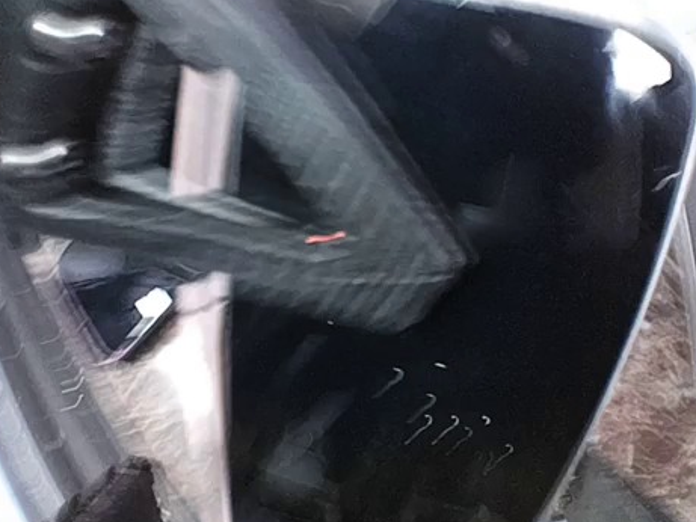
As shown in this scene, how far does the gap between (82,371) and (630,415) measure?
25.5cm

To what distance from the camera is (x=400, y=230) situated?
6.8cm

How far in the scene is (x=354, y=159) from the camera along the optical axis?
0.064 meters

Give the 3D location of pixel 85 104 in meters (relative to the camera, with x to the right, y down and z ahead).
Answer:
(-0.037, -0.022, 0.065)

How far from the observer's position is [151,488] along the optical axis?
9.3 centimetres

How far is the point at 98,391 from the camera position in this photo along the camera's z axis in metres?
0.231

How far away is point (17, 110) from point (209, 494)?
0.623 ft

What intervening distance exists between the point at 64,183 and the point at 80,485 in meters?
0.209

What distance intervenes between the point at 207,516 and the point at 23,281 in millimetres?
170

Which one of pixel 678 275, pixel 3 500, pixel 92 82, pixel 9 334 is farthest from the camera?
pixel 9 334

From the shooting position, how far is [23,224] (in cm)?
7.2

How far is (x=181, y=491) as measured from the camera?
209 millimetres

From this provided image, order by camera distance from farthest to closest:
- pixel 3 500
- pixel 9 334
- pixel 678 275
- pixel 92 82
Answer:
pixel 9 334 > pixel 3 500 > pixel 678 275 > pixel 92 82

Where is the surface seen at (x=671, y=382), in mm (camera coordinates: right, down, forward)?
(135, 53, 185)

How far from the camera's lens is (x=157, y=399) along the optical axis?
0.225 metres

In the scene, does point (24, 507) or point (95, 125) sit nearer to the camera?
point (95, 125)

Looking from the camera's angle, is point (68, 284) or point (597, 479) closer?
point (597, 479)

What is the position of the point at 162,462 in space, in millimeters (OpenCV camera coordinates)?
(-85, 92, 215)

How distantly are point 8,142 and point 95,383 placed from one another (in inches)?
7.85

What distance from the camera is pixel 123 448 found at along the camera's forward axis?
0.220 meters

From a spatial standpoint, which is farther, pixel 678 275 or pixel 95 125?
pixel 678 275

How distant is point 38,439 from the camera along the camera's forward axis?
0.743ft

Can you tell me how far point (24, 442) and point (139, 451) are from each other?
0.074m
